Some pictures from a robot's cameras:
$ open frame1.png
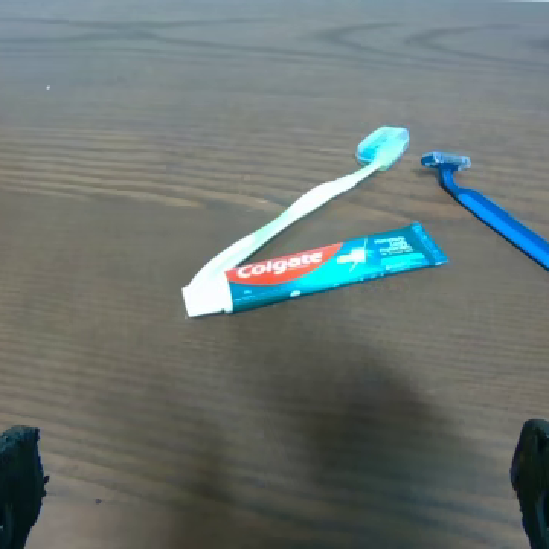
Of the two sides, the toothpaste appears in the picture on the right.
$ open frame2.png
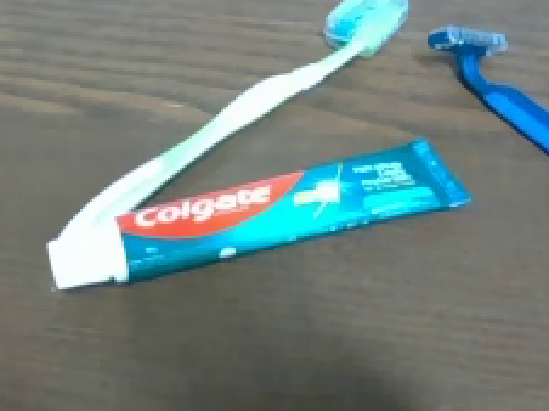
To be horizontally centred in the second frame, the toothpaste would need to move right.
